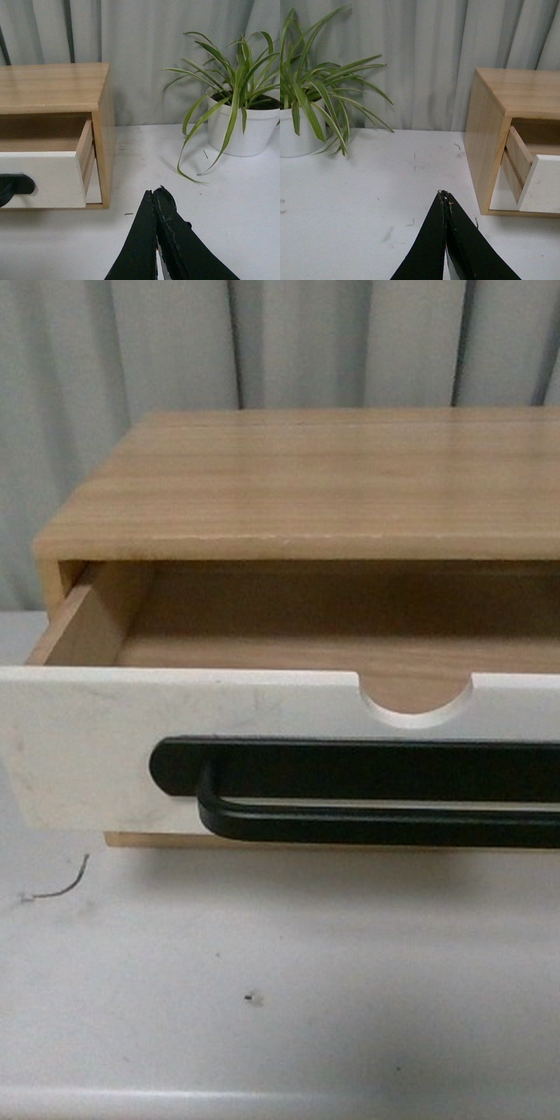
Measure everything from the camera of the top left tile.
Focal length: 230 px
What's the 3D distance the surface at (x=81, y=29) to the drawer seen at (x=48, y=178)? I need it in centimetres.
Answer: 42.4 cm
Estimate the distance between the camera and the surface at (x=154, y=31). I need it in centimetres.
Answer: 56.3 cm
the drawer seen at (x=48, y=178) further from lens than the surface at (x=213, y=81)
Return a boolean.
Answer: False
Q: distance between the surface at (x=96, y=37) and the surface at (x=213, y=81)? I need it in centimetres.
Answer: 31.0 cm
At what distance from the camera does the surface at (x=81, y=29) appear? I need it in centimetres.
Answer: 54.3 cm
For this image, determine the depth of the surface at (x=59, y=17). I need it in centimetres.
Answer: 52.1 cm
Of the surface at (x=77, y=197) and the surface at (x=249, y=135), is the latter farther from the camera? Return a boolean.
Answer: True
